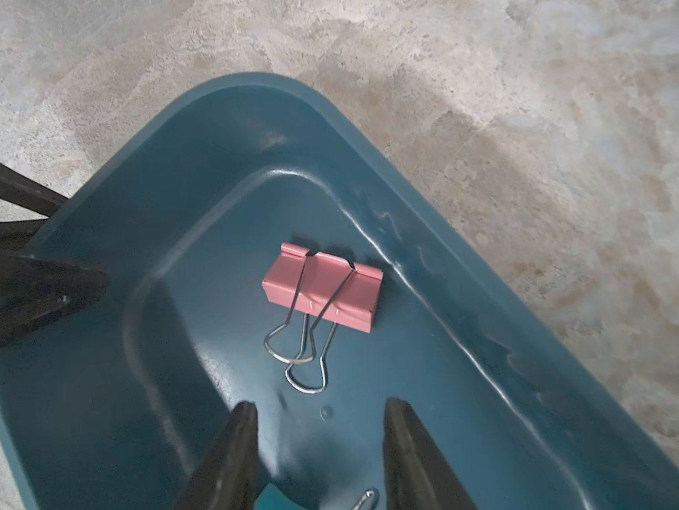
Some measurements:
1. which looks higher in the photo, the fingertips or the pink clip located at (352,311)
The pink clip located at (352,311) is higher in the photo.
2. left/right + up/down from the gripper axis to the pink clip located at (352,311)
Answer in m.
The sideways and vertical offset from the gripper's axis to the pink clip located at (352,311) is 0.013 m right and 0.021 m down.
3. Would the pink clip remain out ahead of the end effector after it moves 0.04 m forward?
yes
